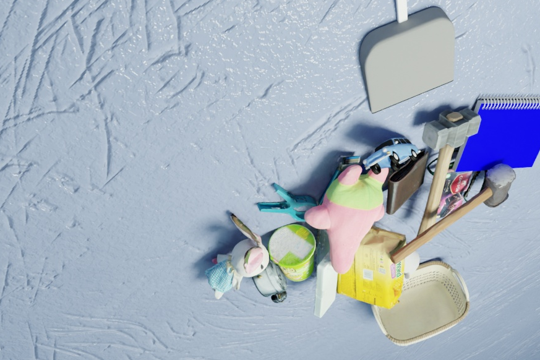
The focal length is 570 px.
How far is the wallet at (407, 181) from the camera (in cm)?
116.6
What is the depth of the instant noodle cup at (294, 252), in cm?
120.9
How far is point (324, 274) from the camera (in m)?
1.214
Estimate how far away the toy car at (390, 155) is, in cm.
106.3
